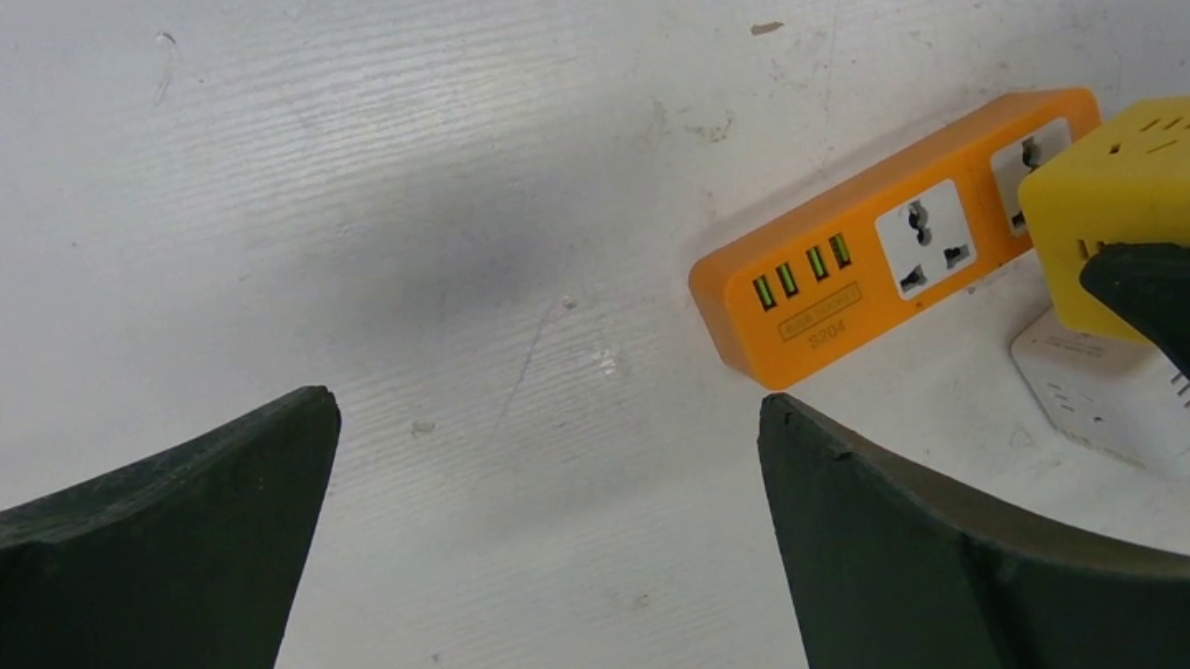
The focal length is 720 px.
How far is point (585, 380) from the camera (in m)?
0.275
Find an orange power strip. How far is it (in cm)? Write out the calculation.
Position in the image: (800, 290)
Endpoints: (875, 166), (945, 296)
Span in pixels = sqrt((945 - 875)**2 + (296 - 166)**2) = 148 px
Real span ~ 5.4 cm
Depth = focal length * real span / span in pixels = 720 * 5.4 / 148 = 26.3 cm
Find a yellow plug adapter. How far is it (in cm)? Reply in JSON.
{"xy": [1166, 181], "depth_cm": 18.8}
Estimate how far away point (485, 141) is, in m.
0.250
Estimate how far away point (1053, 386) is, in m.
0.291
